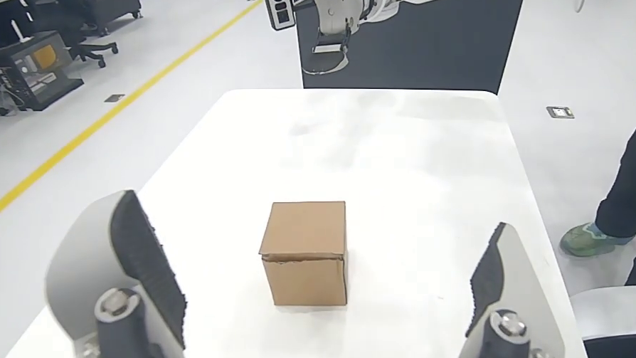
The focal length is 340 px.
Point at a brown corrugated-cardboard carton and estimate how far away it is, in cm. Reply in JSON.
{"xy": [305, 243], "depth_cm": 33.4}
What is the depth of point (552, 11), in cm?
314.8
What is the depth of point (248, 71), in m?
2.58
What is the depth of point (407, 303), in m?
0.37
